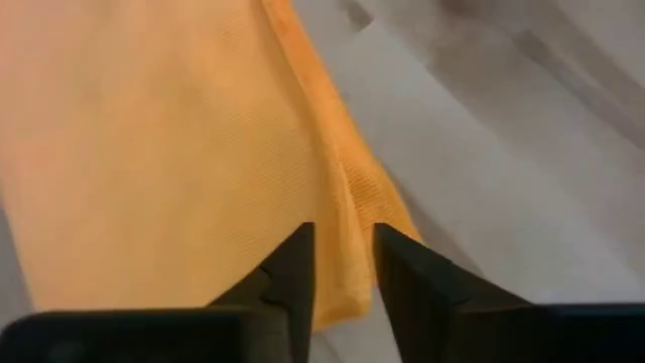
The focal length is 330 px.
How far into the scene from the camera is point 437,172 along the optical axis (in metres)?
0.150

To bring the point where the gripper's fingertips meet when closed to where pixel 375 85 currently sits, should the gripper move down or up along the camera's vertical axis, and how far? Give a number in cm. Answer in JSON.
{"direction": "up", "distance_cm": 6.5}

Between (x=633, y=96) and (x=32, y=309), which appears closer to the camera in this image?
(x=633, y=96)

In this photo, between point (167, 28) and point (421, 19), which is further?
point (167, 28)

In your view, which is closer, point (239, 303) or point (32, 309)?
point (239, 303)

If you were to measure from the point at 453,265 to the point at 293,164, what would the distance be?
0.102 m

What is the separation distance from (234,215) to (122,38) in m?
0.126

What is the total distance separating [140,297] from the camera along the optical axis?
0.175m

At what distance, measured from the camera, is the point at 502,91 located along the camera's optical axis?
14.7 centimetres

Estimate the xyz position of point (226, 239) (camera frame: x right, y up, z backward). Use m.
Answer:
(-0.049, -0.029, -0.167)

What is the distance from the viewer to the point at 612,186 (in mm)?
135

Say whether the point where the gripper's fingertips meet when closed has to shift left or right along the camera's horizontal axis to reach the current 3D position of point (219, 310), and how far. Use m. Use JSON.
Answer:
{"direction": "left", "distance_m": 0.022}

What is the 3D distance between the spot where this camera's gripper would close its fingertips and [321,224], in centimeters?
4.9

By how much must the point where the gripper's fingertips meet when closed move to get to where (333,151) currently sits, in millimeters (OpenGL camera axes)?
(-5, 33, -46)

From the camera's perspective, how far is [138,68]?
186 mm

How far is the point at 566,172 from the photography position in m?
0.139

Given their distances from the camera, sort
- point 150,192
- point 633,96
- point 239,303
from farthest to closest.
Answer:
point 150,192 → point 633,96 → point 239,303

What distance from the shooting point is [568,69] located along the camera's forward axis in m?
0.142

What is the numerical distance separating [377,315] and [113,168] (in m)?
0.163

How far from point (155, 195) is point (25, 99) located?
0.112 metres

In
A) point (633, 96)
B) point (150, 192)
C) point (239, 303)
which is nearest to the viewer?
point (239, 303)

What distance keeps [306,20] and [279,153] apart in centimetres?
7.1

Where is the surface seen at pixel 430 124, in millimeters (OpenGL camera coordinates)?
(51, 27, -152)

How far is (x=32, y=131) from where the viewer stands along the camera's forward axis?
0.198 metres

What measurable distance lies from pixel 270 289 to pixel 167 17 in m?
0.183

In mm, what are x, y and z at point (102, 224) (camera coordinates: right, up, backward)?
(-124, -24, -183)

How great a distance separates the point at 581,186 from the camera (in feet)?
0.450
